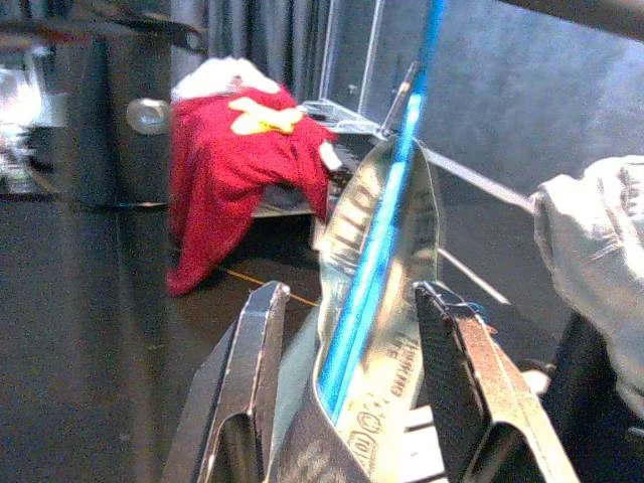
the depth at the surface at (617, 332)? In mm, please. ~497 millimetres
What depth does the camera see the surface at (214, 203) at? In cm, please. ~117.5 centimetres
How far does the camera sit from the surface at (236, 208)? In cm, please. ~119.1 centimetres
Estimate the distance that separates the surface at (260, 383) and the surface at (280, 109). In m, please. ~1.498 metres
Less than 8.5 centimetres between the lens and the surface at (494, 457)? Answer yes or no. yes
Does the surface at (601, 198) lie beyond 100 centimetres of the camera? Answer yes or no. no
